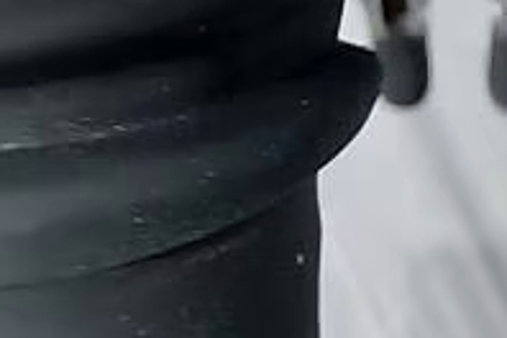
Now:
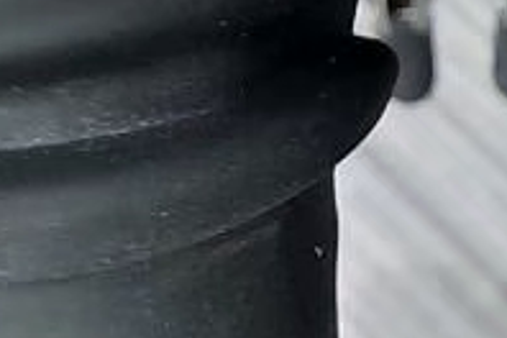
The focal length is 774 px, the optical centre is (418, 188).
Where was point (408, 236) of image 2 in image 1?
[458, 294]
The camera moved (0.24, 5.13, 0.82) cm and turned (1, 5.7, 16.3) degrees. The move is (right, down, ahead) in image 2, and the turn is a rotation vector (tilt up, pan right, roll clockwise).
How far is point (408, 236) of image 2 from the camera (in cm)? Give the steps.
Same point in image 1: (458, 294)
Lens distortion: small
With the camera's turn undone = (458, 294) rotated by (-1, -5.7, -16.3) degrees = (412, 303)
Disparity in y = 303 - 236 = 67 px
Pixels from centre = 303 - 188 = 115 px
Depth = (focal length · move down - pixels from centre · move ahead) / disparity = (774 · 5.13 - 115 · 0.82) / 67 = (3970.62 - 94.3) / 67 = 3876.32 / 67 = 57.9 cm
